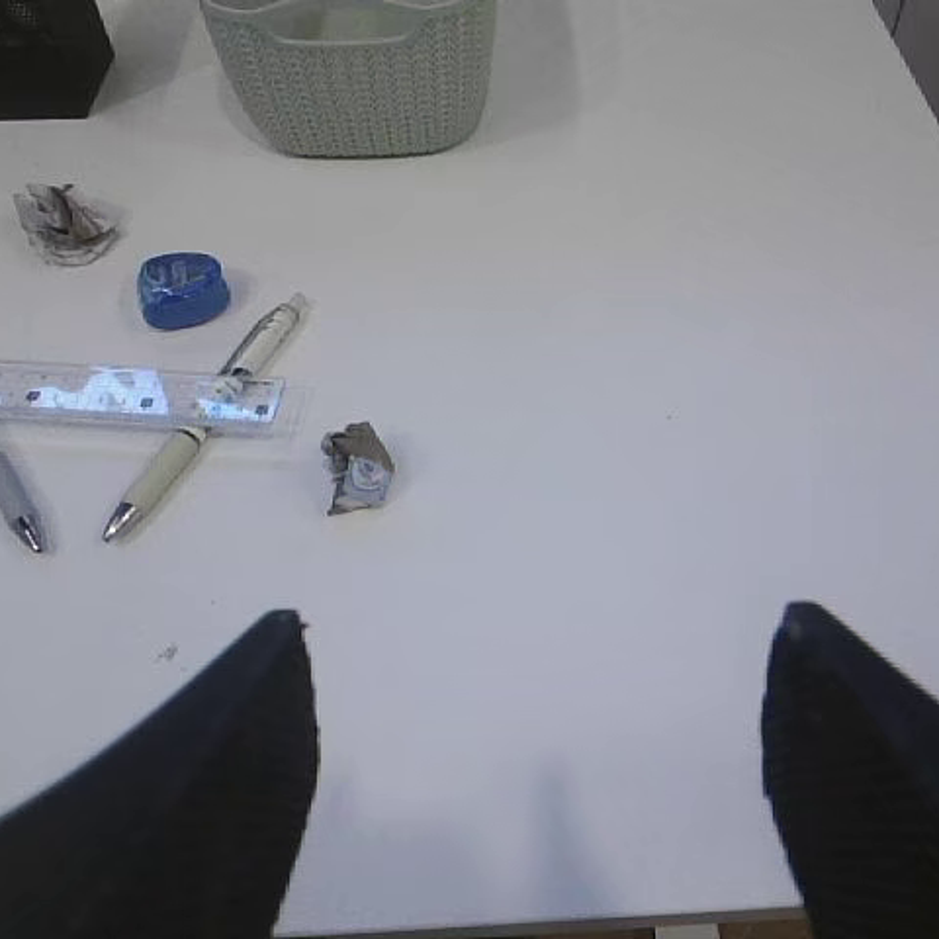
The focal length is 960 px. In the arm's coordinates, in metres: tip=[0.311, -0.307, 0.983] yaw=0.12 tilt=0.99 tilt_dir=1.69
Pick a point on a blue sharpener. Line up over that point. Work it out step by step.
Blue sharpener: pixel (180, 284)
Where the gripper would land: (526, 884)
Gap right in the image ≈ -0.159 m
Gap up in the image ≈ 0.261 m
Image right, in the arm's axes = (cos(yaw), sin(yaw)) = (cos(0.12), sin(0.12)) = (0.993, 0.120)
Image up, in the arm's axes = (-sin(yaw), cos(yaw)) = (-0.120, 0.993)
Move = gap right · image right + gap up · image up = -0.159 · (0.993, 0.120) + 0.261 · (-0.120, 0.993) = (-0.189, 0.240) m
Goal = tip + move = (0.311, -0.307) + (-0.189, 0.240) = (0.122, -0.067) m
Distance to move = √((-0.189)² + 0.240²) = 0.305 m
Already lined up (within 0.02 m)? 0.305 ≥ 0.02, so no
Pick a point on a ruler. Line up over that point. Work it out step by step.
Ruler: pixel (116, 396)
Where the gripper would land: (526, 884)
Gap right in the image ≈ -0.175 m
Gap up in the image ≈ 0.197 m
Image right, in the arm's axes = (cos(yaw), sin(yaw)) = (cos(0.12), sin(0.12)) = (0.993, 0.120)
Image up, in the arm's axes = (-sin(yaw), cos(yaw)) = (-0.120, 0.993)
Move = gap right · image right + gap up · image up = -0.175 · (0.993, 0.120) + 0.197 · (-0.120, 0.993) = (-0.197, 0.175) m
Goal = tip + move = (0.311, -0.307) + (-0.197, 0.175) = (0.114, -0.132) m
Distance to move = √((-0.197)² + 0.175²) = 0.264 m
Already lined up (within 0.02 m)? 0.264 ≥ 0.02, so no
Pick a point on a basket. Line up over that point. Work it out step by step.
Basket: pixel (333, 77)
Where the gripper would land: (526, 884)
Gap right in the image ≈ -0.095 m
Gap up in the image ≈ 0.376 m
Image right, in the arm's axes = (cos(yaw), sin(yaw)) = (cos(0.12), sin(0.12)) = (0.993, 0.120)
Image up, in the arm's axes = (-sin(yaw), cos(yaw)) = (-0.120, 0.993)
Move = gap right · image right + gap up · image up = -0.095 · (0.993, 0.120) + 0.376 · (-0.120, 0.993) = (-0.139, 0.362) m
Goal = tip + move = (0.311, -0.307) + (-0.139, 0.362) = (0.172, 0.055) m
Distance to move = √((-0.139)² + 0.362²) = 0.388 m
Already lined up (within 0.02 m)? 0.388 ≥ 0.02, so no
